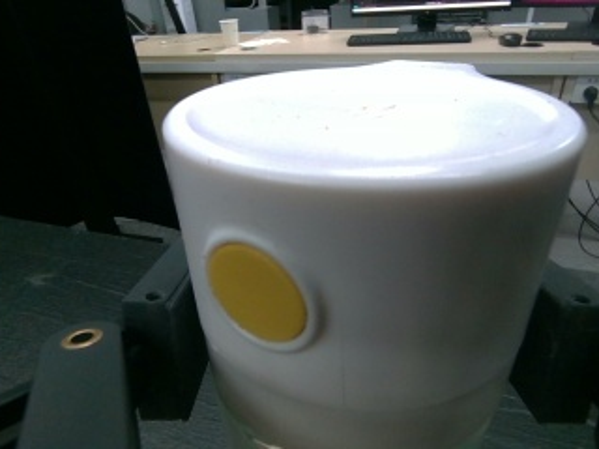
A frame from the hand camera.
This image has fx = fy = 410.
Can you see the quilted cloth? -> No.
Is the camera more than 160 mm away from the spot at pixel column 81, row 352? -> No.
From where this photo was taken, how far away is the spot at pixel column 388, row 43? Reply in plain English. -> Depth: 1515 mm.
